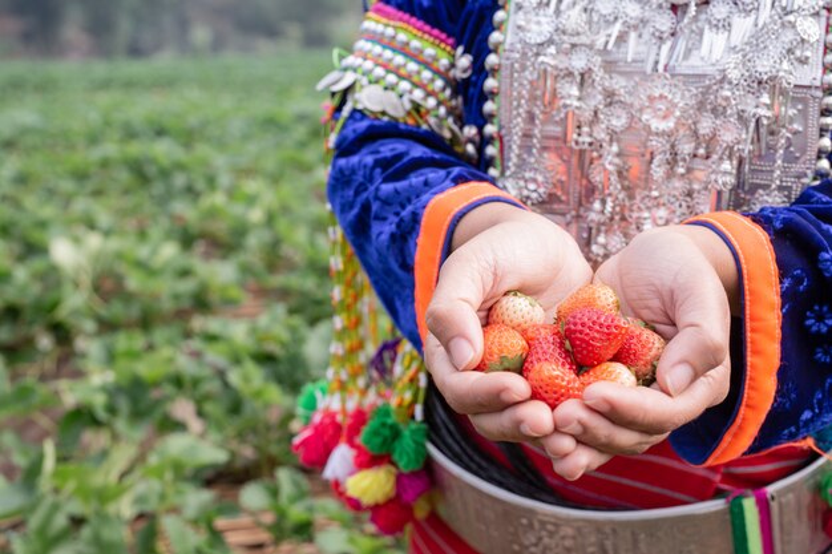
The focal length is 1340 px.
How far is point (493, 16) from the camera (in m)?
0.798
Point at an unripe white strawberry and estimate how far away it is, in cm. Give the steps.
Position in the image: (516, 311)
Endpoints: (489, 310), (545, 312)
Apparent size = sqrt((545 - 489)^2 + (312 - 310)^2) = 56 px
Actual size ≈ 3.0 cm
Distance = focal length * actual size / apparent size = 1340 * 3.0 / 56 = 71.8 cm
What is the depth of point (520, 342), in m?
0.690
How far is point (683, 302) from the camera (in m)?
0.660
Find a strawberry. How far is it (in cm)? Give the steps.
Position in the image: (552, 369)
Endpoints: (540, 326), (560, 403)
Apparent size = sqrt((560 - 540)^2 + (403 - 326)^2) = 80 px
Actual size ≈ 4.0 cm
Distance = focal length * actual size / apparent size = 1340 * 4.0 / 80 = 67.0 cm
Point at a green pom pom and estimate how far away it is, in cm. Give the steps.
Position in the image: (412, 448)
Endpoints: (404, 472), (419, 424)
Apparent size = sqrt((419 - 404)^2 + (472 - 424)^2) = 50 px
Actual size ≈ 3.1 cm
Distance = focal length * actual size / apparent size = 1340 * 3.1 / 50 = 83.1 cm
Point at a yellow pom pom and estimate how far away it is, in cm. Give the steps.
Position in the image: (372, 485)
Endpoints: (347, 493), (395, 478)
Apparent size = sqrt((395 - 347)^2 + (493 - 478)^2) = 50 px
Actual size ≈ 3.3 cm
Distance = focal length * actual size / apparent size = 1340 * 3.3 / 50 = 88.4 cm
